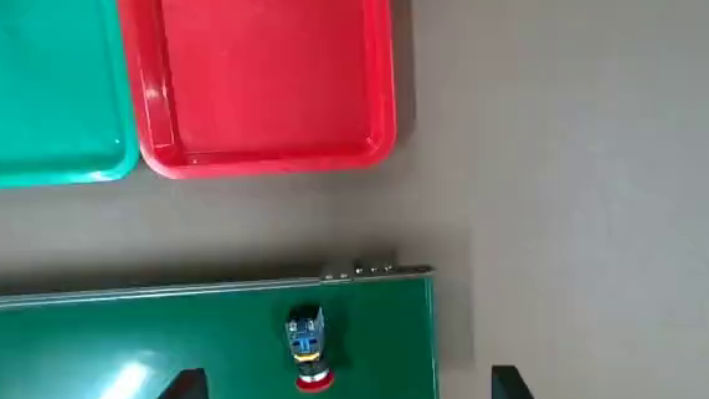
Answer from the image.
From the tips of the fingers, how far is it to the red tray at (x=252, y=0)? In mm, please.
=> Approx. 437 mm.
